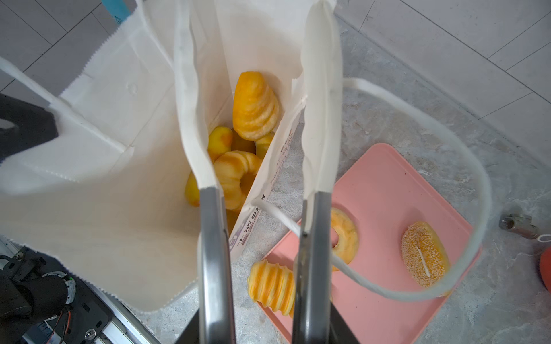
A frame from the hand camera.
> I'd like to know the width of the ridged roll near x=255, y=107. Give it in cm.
6.0 cm
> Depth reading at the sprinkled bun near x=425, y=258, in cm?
31.0 cm
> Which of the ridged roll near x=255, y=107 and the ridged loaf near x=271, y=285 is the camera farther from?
The ridged loaf
